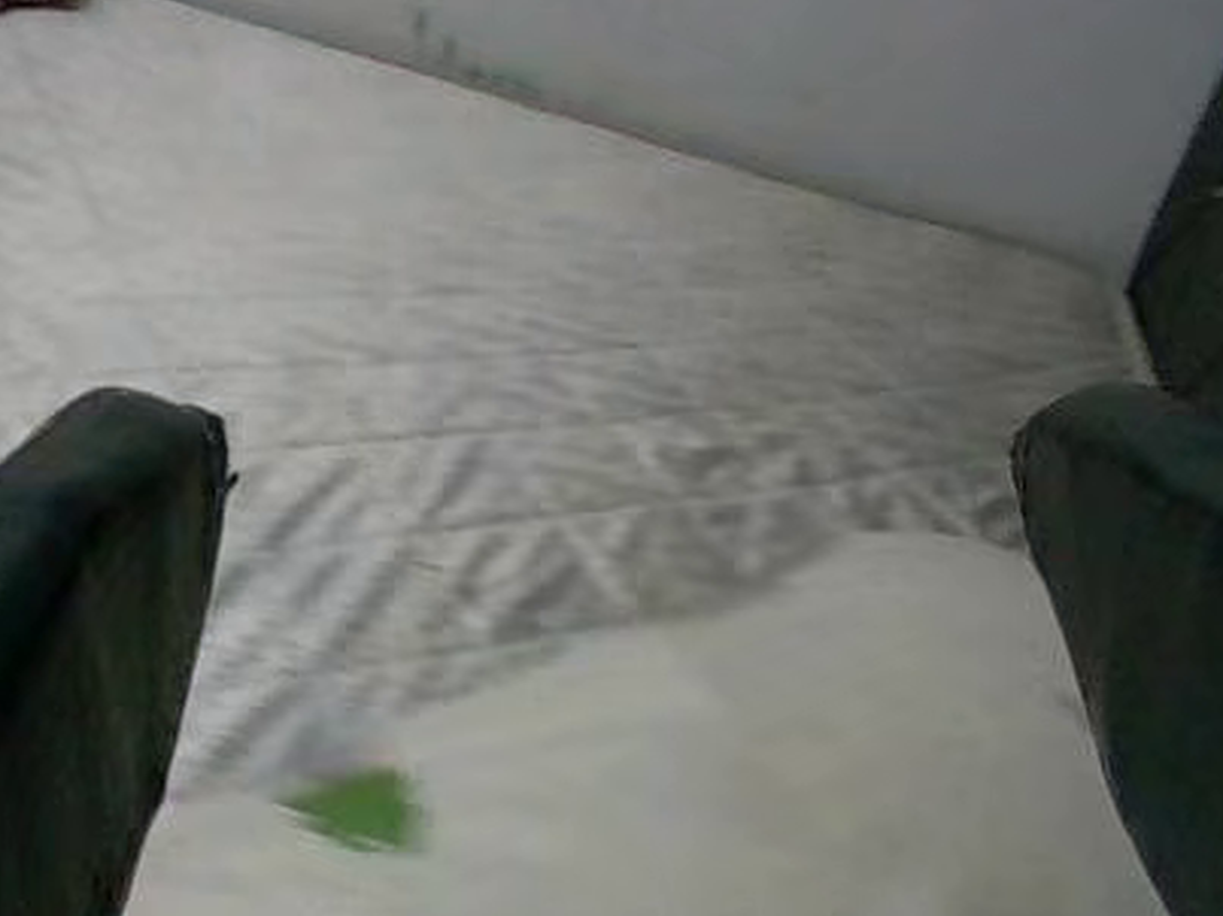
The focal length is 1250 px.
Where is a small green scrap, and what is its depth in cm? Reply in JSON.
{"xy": [368, 814], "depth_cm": 38.4}
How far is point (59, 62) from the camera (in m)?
1.247
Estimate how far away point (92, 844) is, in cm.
7.5
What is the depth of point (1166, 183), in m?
1.225
